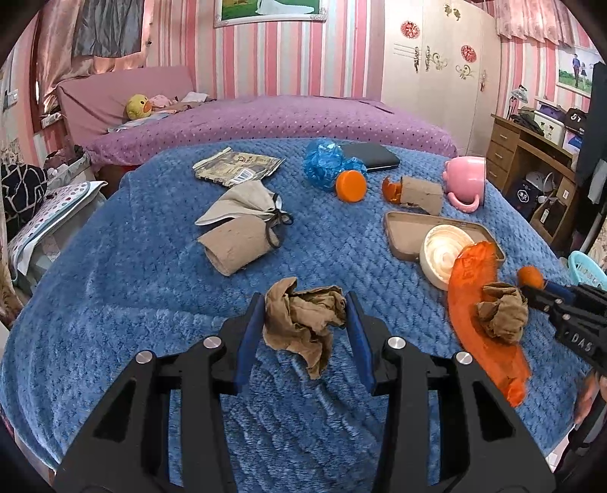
<question>How far into the scene is the point at <350, 99>, counting from the camera (cm)?</question>
<answer>202.9 cm</answer>
<question>checking depth order, the point at <170, 239> or the fuzzy blue blanket seen at <113, 303> nearer the camera?</question>
<answer>the fuzzy blue blanket seen at <113, 303></answer>
<question>how far away is the fuzzy blue blanket seen at <113, 303> from the point at <170, 239>
I need it in cm.</question>
<answer>9.2 cm</answer>
<question>I'm trying to tell which is farther from the camera, the point at <370, 83> or the point at <335, 216>.</question>
<answer>the point at <370, 83></answer>
